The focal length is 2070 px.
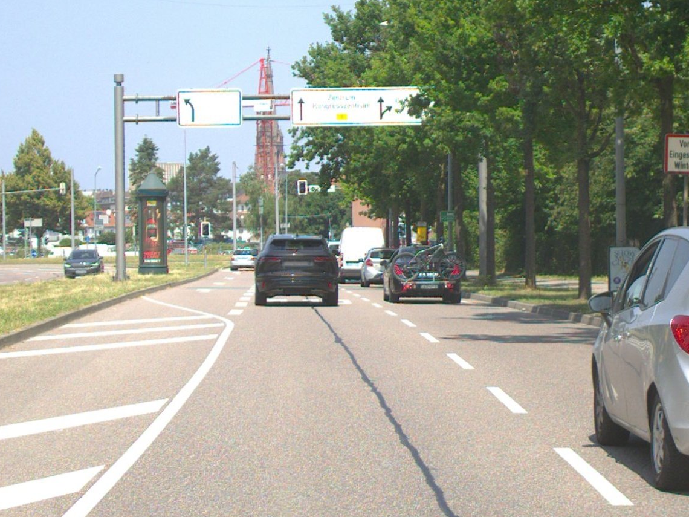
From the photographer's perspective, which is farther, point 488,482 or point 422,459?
point 422,459

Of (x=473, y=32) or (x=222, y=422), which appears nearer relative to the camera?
(x=222, y=422)

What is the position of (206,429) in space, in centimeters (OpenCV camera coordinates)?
(-105, 129, 1572)

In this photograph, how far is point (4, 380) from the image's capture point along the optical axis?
20773mm

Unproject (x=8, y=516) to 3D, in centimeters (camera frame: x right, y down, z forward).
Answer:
(-177, 135, 1091)

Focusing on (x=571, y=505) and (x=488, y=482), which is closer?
(x=571, y=505)

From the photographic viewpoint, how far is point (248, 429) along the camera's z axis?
1569 cm

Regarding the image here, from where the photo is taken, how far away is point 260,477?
12647 mm

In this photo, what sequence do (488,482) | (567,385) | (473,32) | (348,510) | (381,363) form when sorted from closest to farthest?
(348,510) → (488,482) → (567,385) → (381,363) → (473,32)

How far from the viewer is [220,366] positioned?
910 inches

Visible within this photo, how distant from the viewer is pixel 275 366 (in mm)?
23129

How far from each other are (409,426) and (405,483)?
368 cm

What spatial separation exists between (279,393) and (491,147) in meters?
57.4

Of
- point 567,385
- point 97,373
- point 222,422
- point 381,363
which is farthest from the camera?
point 381,363

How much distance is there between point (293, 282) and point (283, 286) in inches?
12.3

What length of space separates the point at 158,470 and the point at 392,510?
90.2 inches

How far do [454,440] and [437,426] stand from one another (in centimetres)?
114

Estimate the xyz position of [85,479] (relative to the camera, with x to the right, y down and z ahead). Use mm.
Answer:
(-1564, 1325, 12498)

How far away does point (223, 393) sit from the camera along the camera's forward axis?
1924cm

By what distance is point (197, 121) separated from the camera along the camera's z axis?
229 feet

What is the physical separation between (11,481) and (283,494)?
1.76 metres

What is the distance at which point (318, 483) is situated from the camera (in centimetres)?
1235

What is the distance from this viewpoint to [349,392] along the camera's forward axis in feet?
63.3
